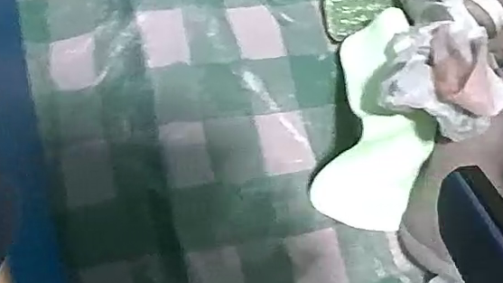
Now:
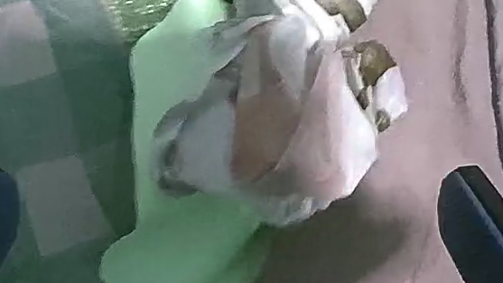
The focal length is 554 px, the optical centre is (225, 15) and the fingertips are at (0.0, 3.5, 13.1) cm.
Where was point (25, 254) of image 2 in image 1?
[257, 174]
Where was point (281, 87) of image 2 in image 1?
[459, 55]
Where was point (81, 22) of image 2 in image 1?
[303, 25]
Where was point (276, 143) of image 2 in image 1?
[458, 84]
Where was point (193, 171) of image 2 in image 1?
[409, 97]
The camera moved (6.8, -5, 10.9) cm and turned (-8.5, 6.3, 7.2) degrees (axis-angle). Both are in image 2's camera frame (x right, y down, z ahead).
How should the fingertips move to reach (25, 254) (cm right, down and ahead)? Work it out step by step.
Match in image 1: (257, 174)
Lens distortion: too large to triangulate
Estimated depth ~ 18.6 cm
Right of the camera ~ -7.6 cm
Down from the camera ~ 9.0 cm
From the fingertips = (right, down, depth) - fingertips = (-7.6, 9.0, 18.6) - (0.0, 3.5, 13.1) = (-7.6, 5.5, 5.5) cm
Would the fingertips close on that exact spot? no
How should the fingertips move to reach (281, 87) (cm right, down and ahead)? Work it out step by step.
Match in image 1: (459, 55)
Lens distortion: significant, but it mostly cancels in the depth
Without the rotation = (459, 55) rotated by (8.5, -6.3, -7.2) degrees = (389, -52)
Parallax in y = -52 - 87 = -139 px
Pixels from centre = -52 - 15 = -67 px
Depth = (focal length * move down - pixels from centre * move ahead) / parallax = (554 * (-5) - (-67) * 10.9) / (-139) = (-2770 - (-730.3)) / (-139) = -2039.7 / (-139) = 14.7 cm
Right of the camera = (x - centre x) * depth / focal length = (281 - 225) * 14.7 / 554 = 1.5 cm
Down from the camera = (y - centre y) * depth / focal length = (87 - 15) * 14.7 / 554 = 1.9 cm
From the fingertips = (right, down, depth) - fingertips = (1.5, 1.9, 14.7) - (0.0, 3.5, 13.1) = (1.5, -1.6, 1.6) cm
Would the fingertips close on that exact spot? no
